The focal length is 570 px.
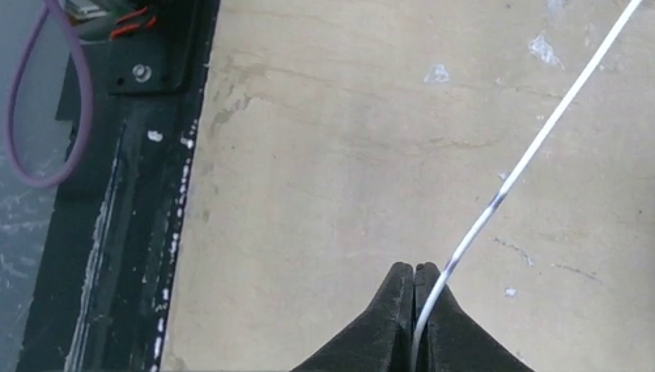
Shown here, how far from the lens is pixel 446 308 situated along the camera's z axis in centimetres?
10.8

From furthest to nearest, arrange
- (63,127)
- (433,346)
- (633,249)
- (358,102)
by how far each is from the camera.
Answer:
(63,127) → (358,102) → (633,249) → (433,346)

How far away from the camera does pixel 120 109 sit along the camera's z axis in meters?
0.468

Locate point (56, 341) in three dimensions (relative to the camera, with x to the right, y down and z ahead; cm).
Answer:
(-18.6, 10.9, 42.4)

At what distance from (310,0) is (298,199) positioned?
154 millimetres

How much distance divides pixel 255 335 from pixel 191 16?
0.248 m

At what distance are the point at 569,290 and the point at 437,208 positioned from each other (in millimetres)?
93

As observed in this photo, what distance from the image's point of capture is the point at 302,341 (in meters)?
0.359

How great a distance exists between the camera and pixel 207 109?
0.444 meters

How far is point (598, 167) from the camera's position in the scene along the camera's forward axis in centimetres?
31.6

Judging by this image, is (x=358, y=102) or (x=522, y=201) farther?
(x=358, y=102)

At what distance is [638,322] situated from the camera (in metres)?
0.283

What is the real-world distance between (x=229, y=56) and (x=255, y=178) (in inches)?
4.09

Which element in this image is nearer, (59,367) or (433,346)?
(433,346)

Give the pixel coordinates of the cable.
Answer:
(562, 108)

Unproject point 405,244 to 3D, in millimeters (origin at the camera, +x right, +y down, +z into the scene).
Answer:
(50, 36, 350)

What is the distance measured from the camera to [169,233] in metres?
0.420

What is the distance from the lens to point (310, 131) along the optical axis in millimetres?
403
